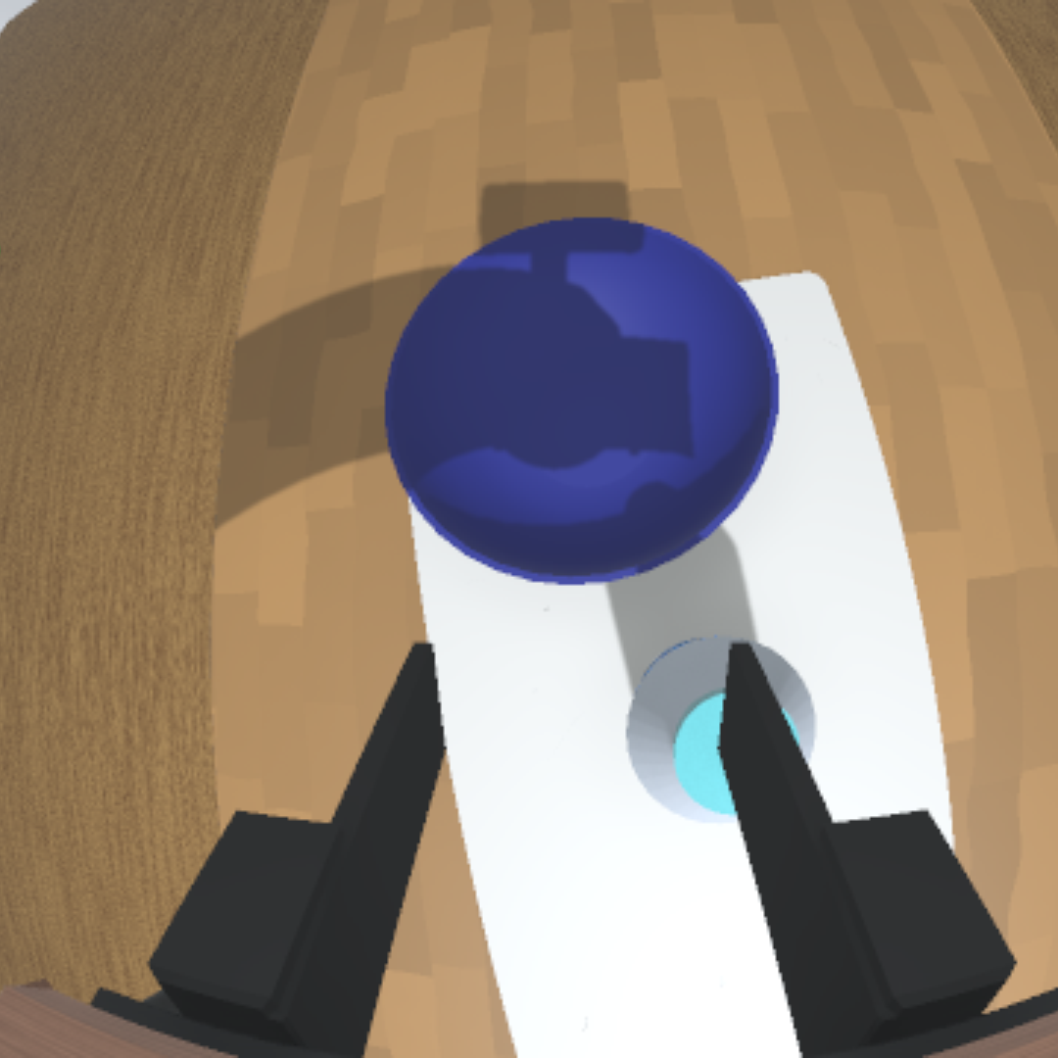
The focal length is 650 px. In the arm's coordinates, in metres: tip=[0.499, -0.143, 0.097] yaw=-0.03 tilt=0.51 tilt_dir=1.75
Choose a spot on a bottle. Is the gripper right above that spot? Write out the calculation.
Bottle: at (700, 724)
Spot straight below the gripper: (627, 666)
Offset right in the picture ≈ 0.023 m
Offset up in the picture ≈ -0.009 m
Picture right, in the arm's axes = (cos(yaw), sin(yaw)) = (cos(-0.03), sin(-0.03)) = (1.000, -0.030)
Picture up, in the arm's axes = (-sin(yaw), cos(yaw)) = (0.030, 1.000)
Move = offset right × picture right + offset up × picture up = 0.023 × (1.000, -0.030) + (-0.009) × (0.030, 1.000) = (0.023, -0.010) m
Target = tip + move = (0.499, -0.143) + (0.023, -0.010) = (0.522, -0.153) m
Distance to move = √(0.023² + (-0.010)²) = 0.025 m
Lined up (within 0.02 m)? 0.025 ≥ 0.02, so no
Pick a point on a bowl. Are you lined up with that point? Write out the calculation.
Bowl: at (580, 401)
Spot straight below the gripper: (627, 666)
Offset right in the picture ≈ -0.020 m
Offset up in the picture ≈ 0.118 m
Picture right, in the arm's axes = (cos(yaw), sin(yaw)) = (cos(-0.03), sin(-0.03)) = (1.000, -0.030)
Picture up, in the arm's axes = (-sin(yaw), cos(yaw)) = (0.030, 1.000)
Move = offset right × picture right + offset up × picture up = -0.020 × (1.000, -0.030) + 0.118 × (0.030, 1.000) = (-0.016, 0.119) m
Target = tip + move = (0.499, -0.143) + (-0.016, 0.119) = (0.483, -0.024) m
Distance to move = √((-0.016)² + 0.119²) = 0.120 m
Lined up (within 0.02 m)? 0.120 ≥ 0.02, so no
